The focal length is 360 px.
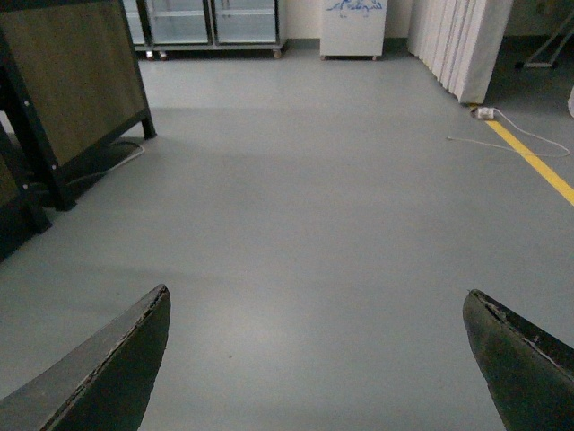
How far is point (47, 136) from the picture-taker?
1.107 m

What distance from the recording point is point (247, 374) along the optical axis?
0.666 metres

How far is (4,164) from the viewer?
99.8cm

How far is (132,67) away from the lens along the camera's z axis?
1.517 m

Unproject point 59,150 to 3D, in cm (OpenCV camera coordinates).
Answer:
(-74.1, -22.6, 115.2)

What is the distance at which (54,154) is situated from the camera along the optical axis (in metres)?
1.131

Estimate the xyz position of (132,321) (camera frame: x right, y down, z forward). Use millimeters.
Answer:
(-35, 23, 80)

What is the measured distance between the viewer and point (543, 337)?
0.253 ft

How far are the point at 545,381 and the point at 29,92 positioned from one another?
132.4 cm

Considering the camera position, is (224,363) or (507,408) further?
(224,363)

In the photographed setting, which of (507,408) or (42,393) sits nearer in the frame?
(42,393)

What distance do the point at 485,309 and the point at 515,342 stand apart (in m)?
0.011

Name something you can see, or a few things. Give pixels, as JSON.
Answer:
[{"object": "wood-panelled stand", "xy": [73, 73]}]

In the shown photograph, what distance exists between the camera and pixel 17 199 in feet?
3.415

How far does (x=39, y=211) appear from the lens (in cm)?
111.1

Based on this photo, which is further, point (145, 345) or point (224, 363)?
point (224, 363)

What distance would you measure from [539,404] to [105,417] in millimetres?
89

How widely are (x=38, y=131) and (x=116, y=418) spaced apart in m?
1.267
